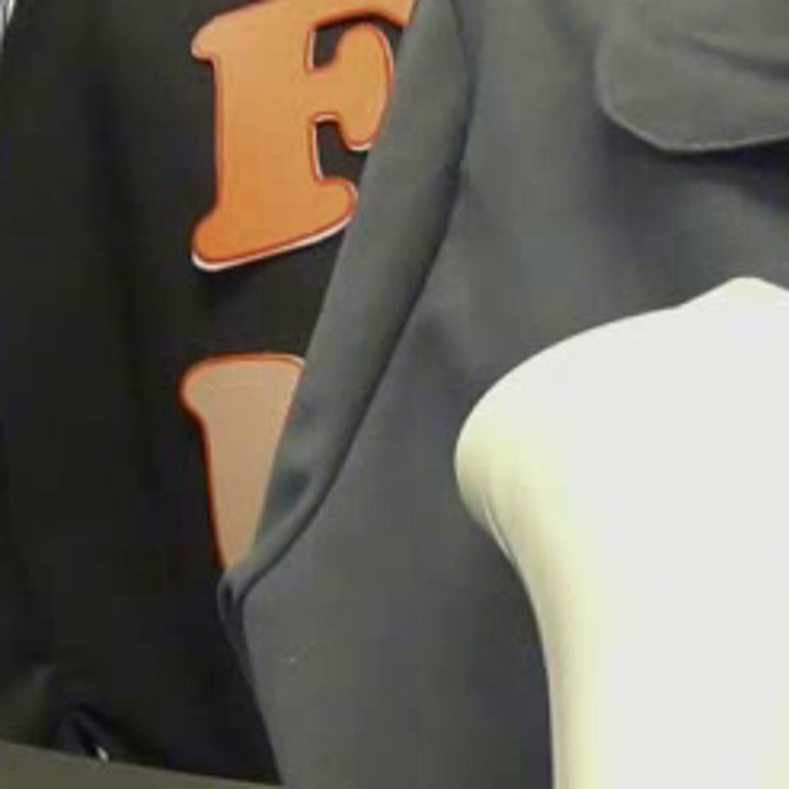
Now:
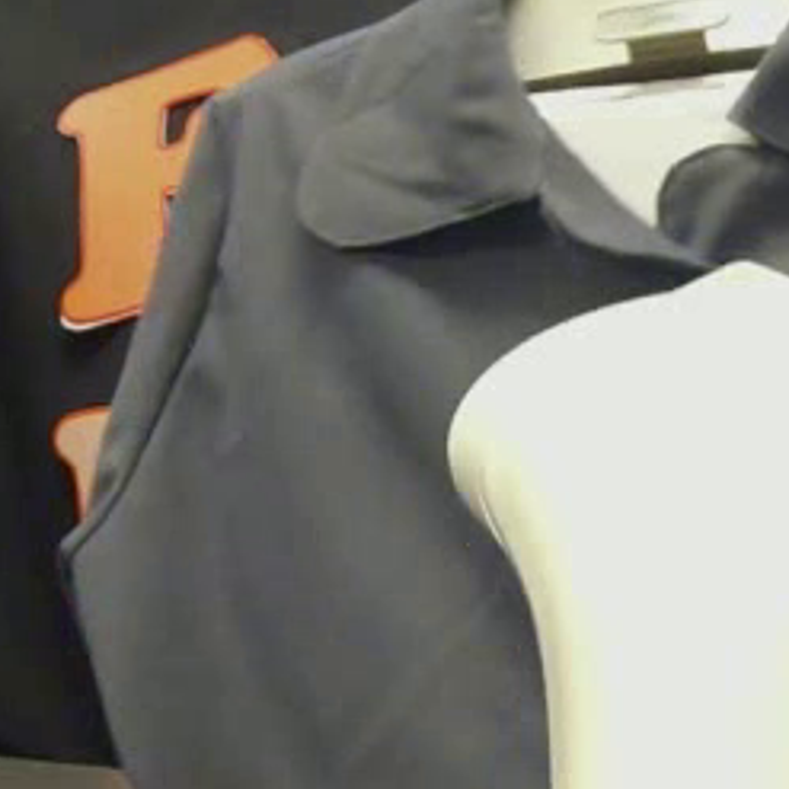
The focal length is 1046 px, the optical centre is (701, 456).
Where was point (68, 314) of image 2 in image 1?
[201, 252]
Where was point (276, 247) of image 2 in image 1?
[555, 153]
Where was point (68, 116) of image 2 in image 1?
[203, 39]
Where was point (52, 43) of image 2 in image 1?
out of view
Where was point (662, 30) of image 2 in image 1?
out of view
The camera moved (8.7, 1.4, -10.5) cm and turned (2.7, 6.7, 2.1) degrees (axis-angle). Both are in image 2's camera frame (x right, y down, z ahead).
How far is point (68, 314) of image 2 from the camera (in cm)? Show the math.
In image 1: (201, 252)
Lens distortion: too large to triangulate
Depth by eye: about 98.9 cm
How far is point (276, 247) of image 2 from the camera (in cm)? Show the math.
In image 1: (555, 153)
Lens distortion: too large to triangulate
Depth by eye: about 34.7 cm
